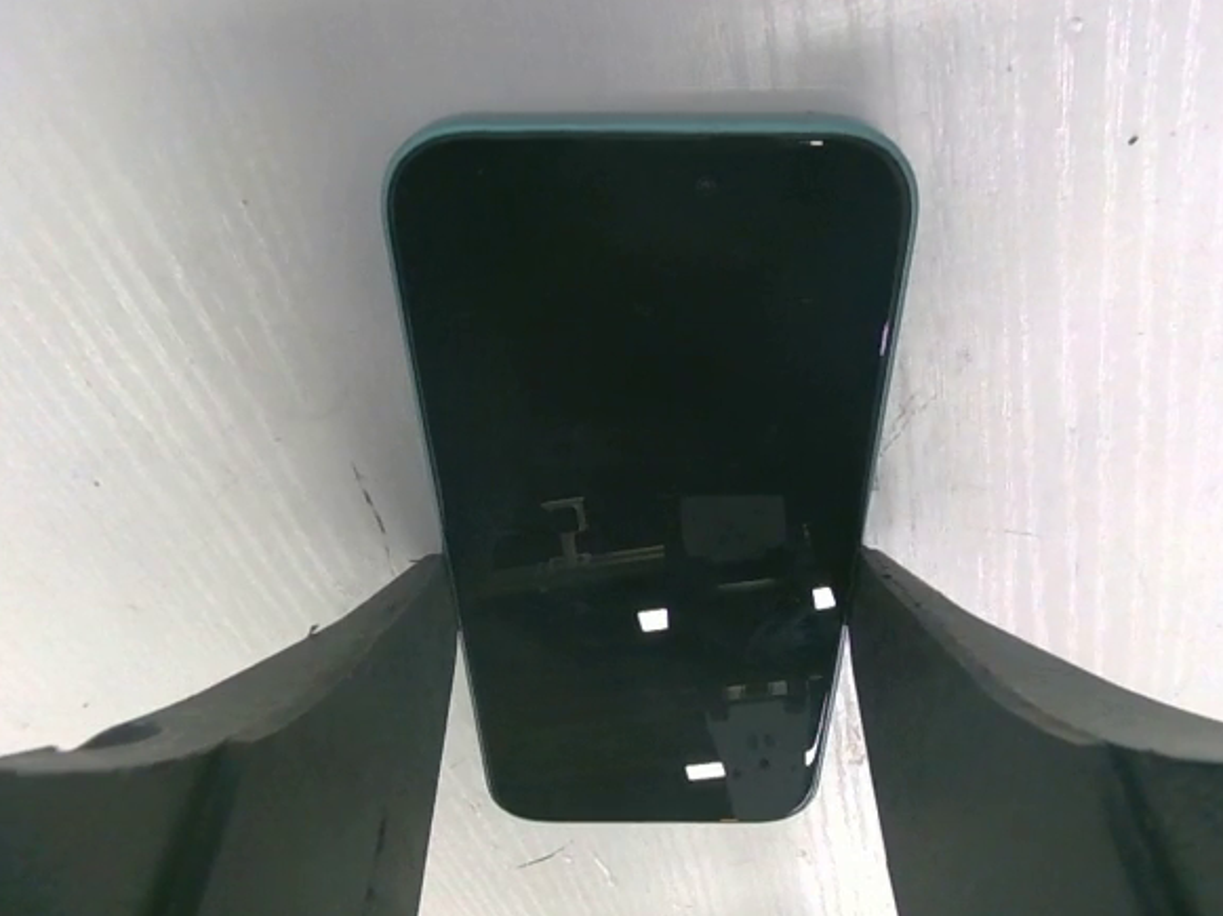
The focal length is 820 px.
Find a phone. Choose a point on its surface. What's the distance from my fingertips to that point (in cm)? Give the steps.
Where the fingertips would meet: at (653, 565), depth ~ 14.9 cm
Phone: at (651, 304), depth ~ 11.5 cm
Ahead = object depth - fingertip depth = 11.5 - 14.9 = -3.4 cm
Right of the fingertips ~ 0.0 cm
Down from the fingertips ~ -4.0 cm
Distance = sqrt(ahead**2 + right**2 + down**2) = sqrt((-3.4)**2 + 0.0**2 + (-4.0)**2) = 5.2 cm
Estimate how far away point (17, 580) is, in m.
0.152
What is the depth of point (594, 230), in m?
0.109
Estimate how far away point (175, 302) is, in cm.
12.4
